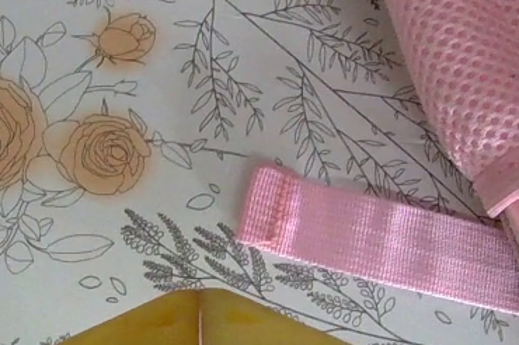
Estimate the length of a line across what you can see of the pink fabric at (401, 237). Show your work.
Physical span ≈ 2.5 cm
Endpoints: (388, 283), (410, 206)
Span in pixels = √((410 − 388)² + (283 − 206)²) = 80 px
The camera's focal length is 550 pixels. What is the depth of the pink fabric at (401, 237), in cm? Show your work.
Distance from the camera = focal length × physical span / span in pixels = 550 × 2.5 / 80 = 17.2 cm
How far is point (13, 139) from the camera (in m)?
0.177
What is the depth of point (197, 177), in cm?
17.6
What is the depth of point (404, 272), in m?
0.171
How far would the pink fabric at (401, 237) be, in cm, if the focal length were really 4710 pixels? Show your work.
Distance from the camera = focal length × physical span / span in pixels = 4710 × 2.5 / 80 = 147.2 cm
